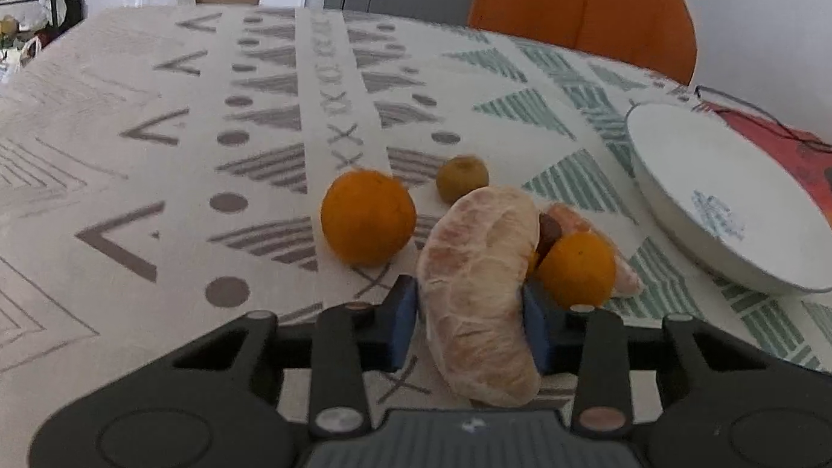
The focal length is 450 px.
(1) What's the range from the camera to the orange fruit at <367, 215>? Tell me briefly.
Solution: The z-distance from the camera to the orange fruit at <367, 215> is 0.175 metres.
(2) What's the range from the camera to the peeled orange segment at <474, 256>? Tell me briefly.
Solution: The z-distance from the camera to the peeled orange segment at <474, 256> is 0.144 metres.
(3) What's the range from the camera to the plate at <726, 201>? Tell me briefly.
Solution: The z-distance from the camera to the plate at <726, 201> is 0.323 metres.
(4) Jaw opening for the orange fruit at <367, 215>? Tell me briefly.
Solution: The true width of the orange fruit at <367, 215> is 0.039 metres.
